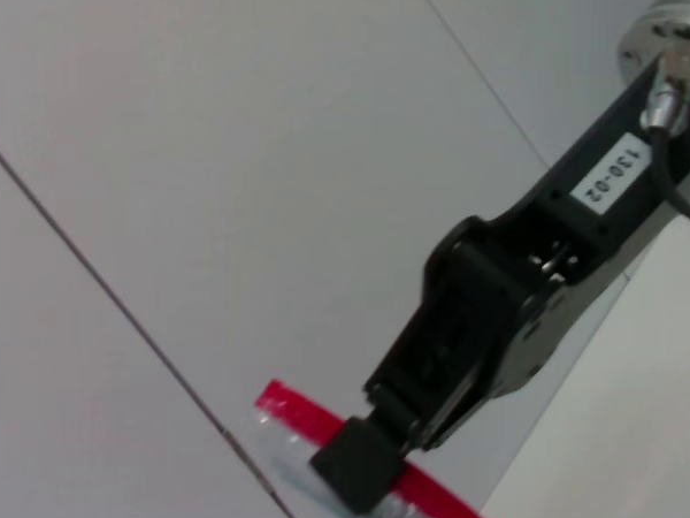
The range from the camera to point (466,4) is 602 mm.
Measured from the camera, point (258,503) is 400 mm away.
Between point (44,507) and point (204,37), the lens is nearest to point (44,507).
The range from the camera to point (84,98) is 406 mm.
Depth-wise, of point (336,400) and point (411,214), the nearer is point (336,400).
